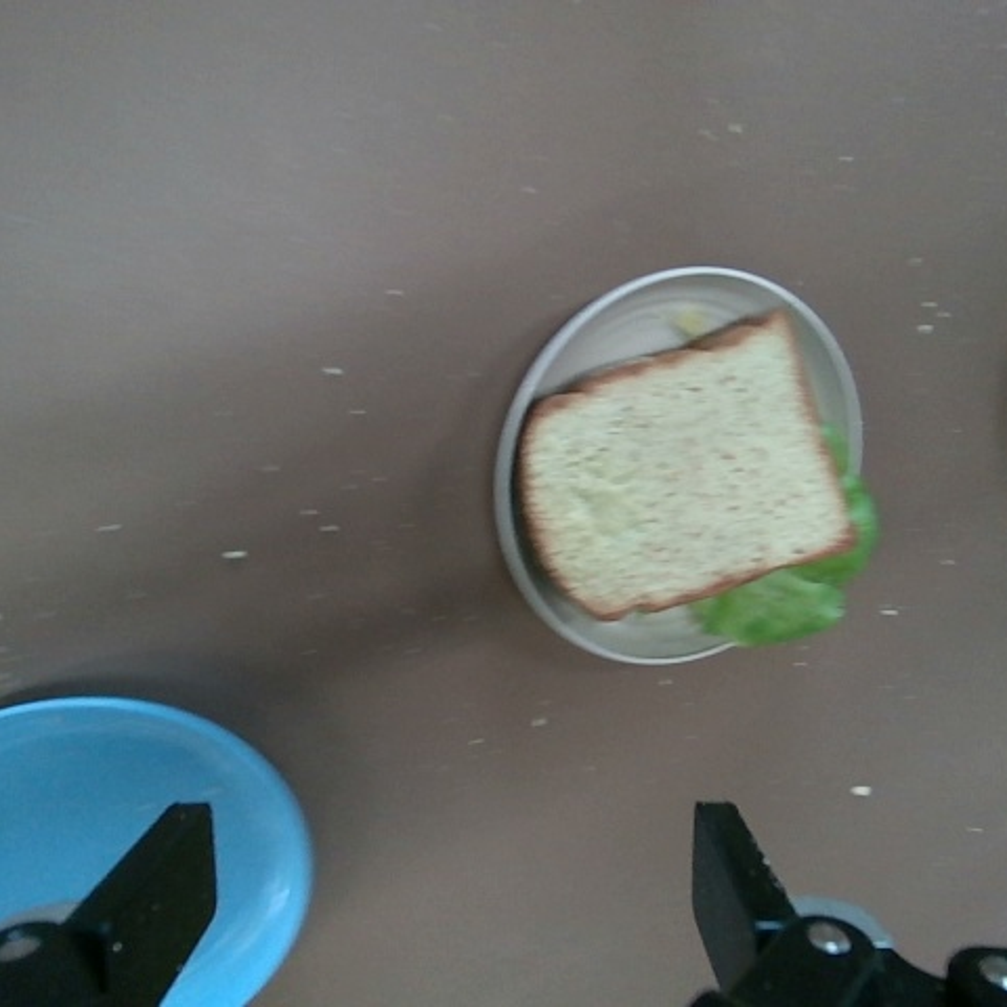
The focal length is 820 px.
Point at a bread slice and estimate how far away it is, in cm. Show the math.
Location: (680, 481)
Edges: (527, 524), (819, 427)
Size in pixels = sqrt((819 - 527)^2 + (524 - 427)^2) = 308 px
Actual size: about 14.1 cm
Depth = focal length * actual size / size in pixels = 820 * 14.1 / 308 = 37.5 cm
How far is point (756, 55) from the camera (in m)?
0.381
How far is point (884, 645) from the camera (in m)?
0.502
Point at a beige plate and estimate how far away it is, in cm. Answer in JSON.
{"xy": [638, 315], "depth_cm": 38.7}
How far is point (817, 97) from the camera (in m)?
0.396
